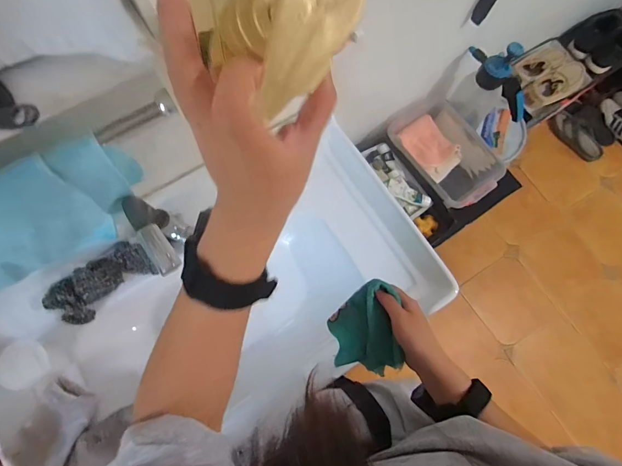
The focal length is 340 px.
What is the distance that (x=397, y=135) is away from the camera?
0.976 m

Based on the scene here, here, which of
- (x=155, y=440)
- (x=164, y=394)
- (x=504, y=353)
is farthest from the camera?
(x=504, y=353)

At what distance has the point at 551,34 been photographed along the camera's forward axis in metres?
1.643

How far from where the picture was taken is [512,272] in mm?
1378

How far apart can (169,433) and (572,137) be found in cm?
179.5

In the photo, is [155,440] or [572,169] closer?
[155,440]

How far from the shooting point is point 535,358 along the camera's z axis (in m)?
1.325

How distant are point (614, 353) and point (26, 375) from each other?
5.696 ft

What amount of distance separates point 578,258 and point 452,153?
0.821 m

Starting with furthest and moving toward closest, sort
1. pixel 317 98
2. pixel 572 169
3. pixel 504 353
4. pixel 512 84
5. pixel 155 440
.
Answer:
pixel 572 169, pixel 504 353, pixel 512 84, pixel 155 440, pixel 317 98

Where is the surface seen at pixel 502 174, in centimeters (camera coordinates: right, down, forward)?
(55.2, -16.9, 97.9)

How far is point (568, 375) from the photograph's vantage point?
50.45 inches

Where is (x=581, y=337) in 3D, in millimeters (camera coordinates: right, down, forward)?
(1020, 393, 1280)

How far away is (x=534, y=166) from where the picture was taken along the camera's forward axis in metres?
1.432

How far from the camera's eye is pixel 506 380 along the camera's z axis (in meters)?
1.200

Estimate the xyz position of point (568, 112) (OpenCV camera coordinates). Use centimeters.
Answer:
(111.3, -51.8, 146.6)

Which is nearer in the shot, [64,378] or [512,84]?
[64,378]

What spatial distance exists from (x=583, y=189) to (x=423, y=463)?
1.546 meters

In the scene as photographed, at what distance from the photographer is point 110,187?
16.98 inches

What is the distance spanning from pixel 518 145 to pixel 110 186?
3.965ft

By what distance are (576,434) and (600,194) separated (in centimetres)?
92.6

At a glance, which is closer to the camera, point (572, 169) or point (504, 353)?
point (504, 353)

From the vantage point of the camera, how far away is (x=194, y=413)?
28.3 centimetres
